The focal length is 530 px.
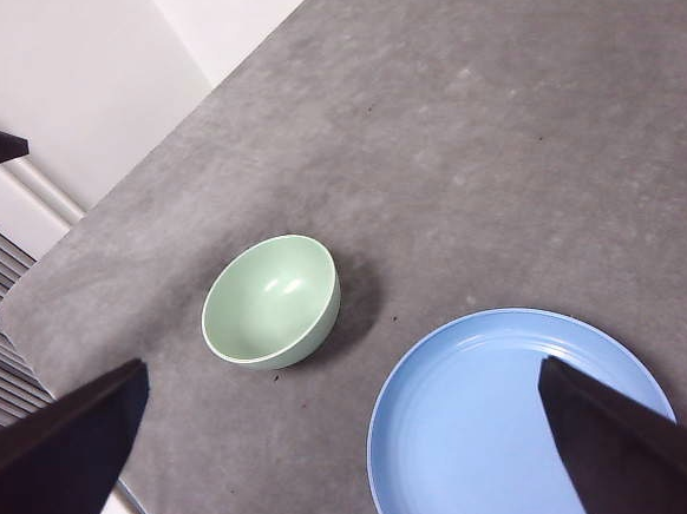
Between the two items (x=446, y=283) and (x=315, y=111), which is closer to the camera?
(x=446, y=283)

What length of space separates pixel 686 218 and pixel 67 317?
677 millimetres

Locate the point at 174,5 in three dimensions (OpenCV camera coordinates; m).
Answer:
(-0.406, -0.606, 1.273)

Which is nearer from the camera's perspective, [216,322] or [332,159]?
[216,322]

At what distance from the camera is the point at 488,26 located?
700 millimetres

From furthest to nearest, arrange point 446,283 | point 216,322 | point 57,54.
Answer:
point 57,54
point 216,322
point 446,283

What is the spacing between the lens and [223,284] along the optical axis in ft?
1.767

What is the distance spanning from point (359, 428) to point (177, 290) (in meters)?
0.302

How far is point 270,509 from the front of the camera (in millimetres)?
420

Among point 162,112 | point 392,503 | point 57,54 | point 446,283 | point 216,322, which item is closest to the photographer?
point 392,503

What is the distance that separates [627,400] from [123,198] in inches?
31.79

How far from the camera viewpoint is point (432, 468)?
387 mm

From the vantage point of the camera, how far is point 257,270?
548 mm

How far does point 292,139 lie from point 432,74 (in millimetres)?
203

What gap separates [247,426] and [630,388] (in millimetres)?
306

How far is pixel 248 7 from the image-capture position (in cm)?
115.6

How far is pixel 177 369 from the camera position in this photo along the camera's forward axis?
551 millimetres

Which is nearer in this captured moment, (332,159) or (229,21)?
(332,159)

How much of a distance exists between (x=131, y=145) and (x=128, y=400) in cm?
143.9

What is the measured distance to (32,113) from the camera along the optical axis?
124.6 centimetres

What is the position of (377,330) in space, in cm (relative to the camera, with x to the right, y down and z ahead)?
(3.0, 6.7, 48.1)

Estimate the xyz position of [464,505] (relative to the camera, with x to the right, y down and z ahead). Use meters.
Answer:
(0.082, 0.168, 0.366)

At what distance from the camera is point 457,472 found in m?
0.379
